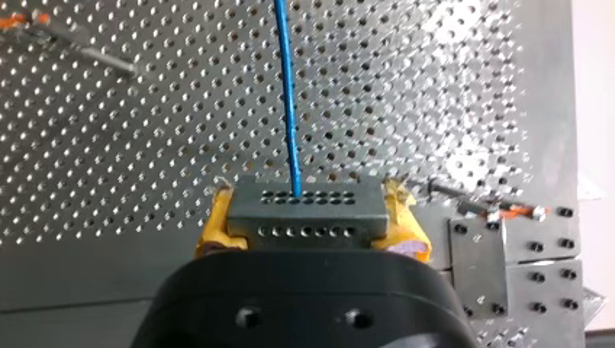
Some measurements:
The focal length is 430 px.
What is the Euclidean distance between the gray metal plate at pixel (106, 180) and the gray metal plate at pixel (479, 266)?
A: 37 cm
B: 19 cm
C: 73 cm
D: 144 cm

A: 37 cm

